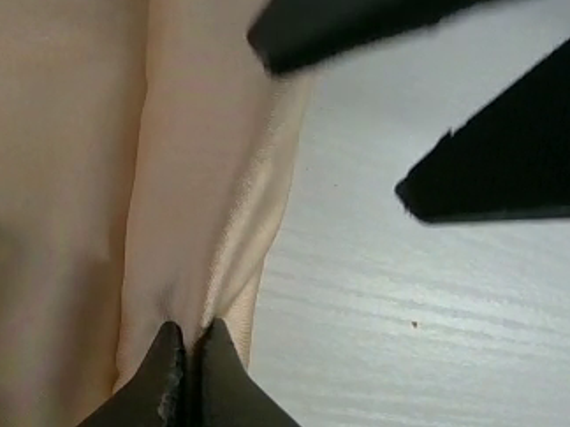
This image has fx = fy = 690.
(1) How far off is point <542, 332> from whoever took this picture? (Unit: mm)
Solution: 248 mm
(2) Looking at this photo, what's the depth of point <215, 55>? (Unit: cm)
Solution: 15.7 cm
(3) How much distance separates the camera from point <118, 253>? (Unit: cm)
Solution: 15.9 cm
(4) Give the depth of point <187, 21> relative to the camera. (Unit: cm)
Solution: 15.9 cm
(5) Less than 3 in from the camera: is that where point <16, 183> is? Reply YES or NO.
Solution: NO
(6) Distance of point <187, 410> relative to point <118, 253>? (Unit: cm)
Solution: 6.7 cm
